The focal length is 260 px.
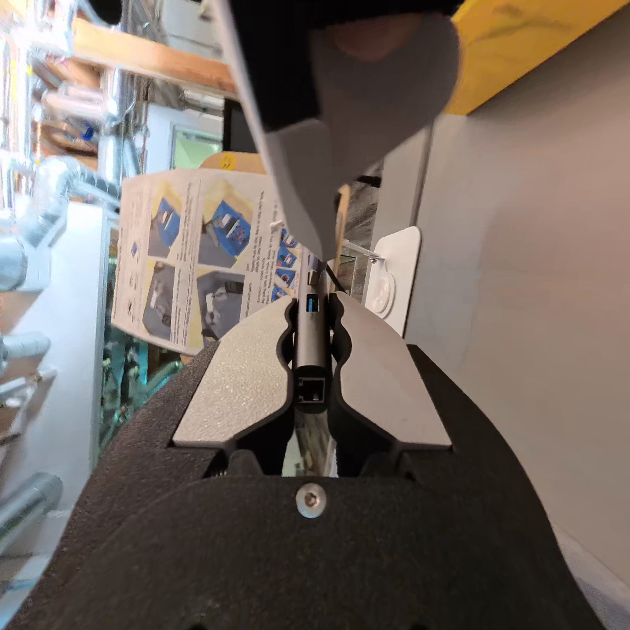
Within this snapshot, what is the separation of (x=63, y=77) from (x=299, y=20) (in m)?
4.136

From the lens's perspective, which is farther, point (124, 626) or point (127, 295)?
point (127, 295)

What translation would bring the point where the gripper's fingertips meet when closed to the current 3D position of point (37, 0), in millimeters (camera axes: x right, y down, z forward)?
(-2056, -2320, 1813)

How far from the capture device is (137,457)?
5.9cm

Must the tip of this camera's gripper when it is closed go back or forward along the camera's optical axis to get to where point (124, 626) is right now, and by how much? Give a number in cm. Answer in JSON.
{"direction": "back", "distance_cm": 10.8}

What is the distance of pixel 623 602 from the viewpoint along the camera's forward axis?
0.140 meters

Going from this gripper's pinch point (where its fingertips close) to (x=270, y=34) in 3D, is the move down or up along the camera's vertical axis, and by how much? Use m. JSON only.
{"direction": "up", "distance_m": 0.044}

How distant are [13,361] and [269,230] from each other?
10.892 feet

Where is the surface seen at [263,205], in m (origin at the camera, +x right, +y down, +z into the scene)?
(-0.074, -0.158, 0.381)

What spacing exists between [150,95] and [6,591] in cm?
536.6

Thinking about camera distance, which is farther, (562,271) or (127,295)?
(127,295)

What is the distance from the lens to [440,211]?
355 millimetres

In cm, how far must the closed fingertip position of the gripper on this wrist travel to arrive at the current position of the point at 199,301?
32.4

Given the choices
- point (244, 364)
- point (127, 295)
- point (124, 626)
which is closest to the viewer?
point (124, 626)

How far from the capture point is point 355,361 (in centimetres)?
8.7

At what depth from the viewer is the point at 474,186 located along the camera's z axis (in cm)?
30.0

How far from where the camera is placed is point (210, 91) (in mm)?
2502

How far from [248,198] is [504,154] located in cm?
31.0

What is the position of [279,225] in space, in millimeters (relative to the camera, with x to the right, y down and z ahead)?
(-51, -128, 377)

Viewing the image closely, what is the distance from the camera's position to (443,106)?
0.246ft

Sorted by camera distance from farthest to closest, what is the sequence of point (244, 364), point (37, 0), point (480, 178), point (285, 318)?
1. point (37, 0)
2. point (480, 178)
3. point (285, 318)
4. point (244, 364)

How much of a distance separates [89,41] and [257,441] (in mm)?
3596

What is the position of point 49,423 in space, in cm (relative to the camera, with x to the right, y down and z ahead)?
(-247.2, 100.8, 245.7)

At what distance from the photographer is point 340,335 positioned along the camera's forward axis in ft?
0.328

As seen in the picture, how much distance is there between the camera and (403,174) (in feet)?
1.556

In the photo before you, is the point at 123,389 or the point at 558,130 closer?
the point at 558,130

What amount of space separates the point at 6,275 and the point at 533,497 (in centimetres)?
301.2
